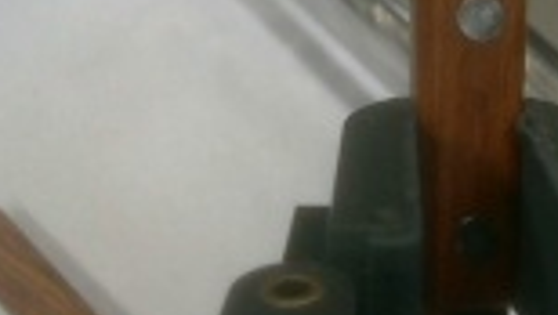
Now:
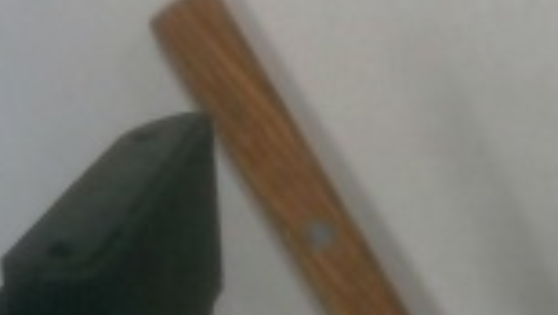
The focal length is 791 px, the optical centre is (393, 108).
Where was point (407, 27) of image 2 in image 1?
[150, 193]
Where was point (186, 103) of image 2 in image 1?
out of view
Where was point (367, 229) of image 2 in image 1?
out of view
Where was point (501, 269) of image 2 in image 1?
out of view
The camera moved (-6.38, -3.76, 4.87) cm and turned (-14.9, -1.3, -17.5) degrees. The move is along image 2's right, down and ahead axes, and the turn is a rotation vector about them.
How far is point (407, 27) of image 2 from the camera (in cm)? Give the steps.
Same point in image 1: (150, 193)
Lens distortion: small
With the camera's turn undone = (150, 193) rotated by (14.9, 1.3, 17.5) degrees = (182, -86)
Shift in x = 182 − 407 = -225 px
Pixels from centre = 182 − 393 = -211 px
Depth = (focal length × move right − pixels from centre × move ahead) ÷ shift = (791 × (-6.38) − (-211) × 4.87) ÷ (-225) = (-5046.58 − (-1027.57)) ÷ (-225) = -4019.01 ÷ (-225) = 17.9 cm
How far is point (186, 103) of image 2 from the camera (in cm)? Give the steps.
Same point in image 1: out of view, so can't triangulate
Depth by eye ≈ 17.8 cm
